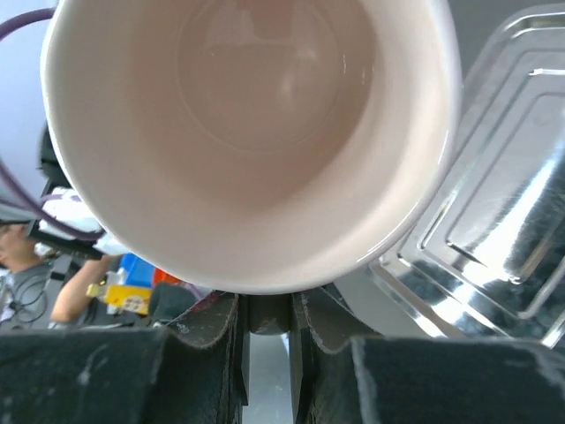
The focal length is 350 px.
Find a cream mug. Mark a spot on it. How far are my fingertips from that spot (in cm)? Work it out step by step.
Where the fingertips would meet: at (273, 262), depth ≈ 14.9 cm
Cream mug: at (258, 143), depth ≈ 15.2 cm
Forward = object depth − fingertip depth = 15.2 − 14.9 = 0.3 cm
Right of the fingertips ≈ -0.7 cm
Down from the fingertips ≈ -5.2 cm
Total distance = √(forward² + right² + down²) = √(0.3² + (-0.7)² + (-5.2)²) = 5.3 cm
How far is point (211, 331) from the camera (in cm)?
7.2
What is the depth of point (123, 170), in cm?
10.2
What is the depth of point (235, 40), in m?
0.14
